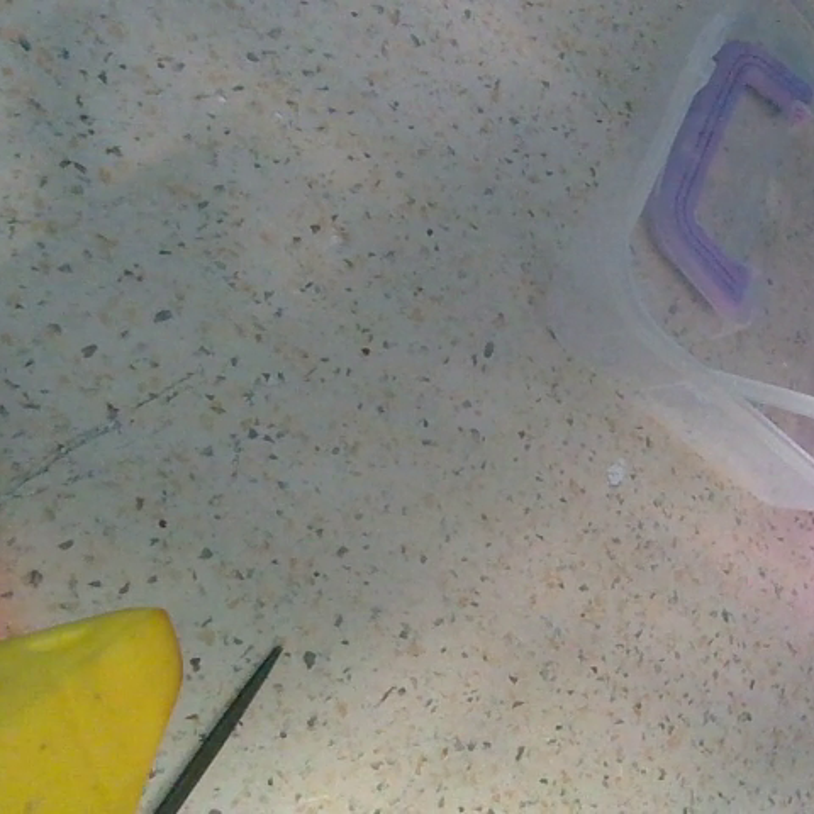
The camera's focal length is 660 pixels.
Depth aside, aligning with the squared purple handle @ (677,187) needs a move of 68 millimetres to the right and 31 millimetres up.
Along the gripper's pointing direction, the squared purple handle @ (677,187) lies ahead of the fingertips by 207 millimetres.
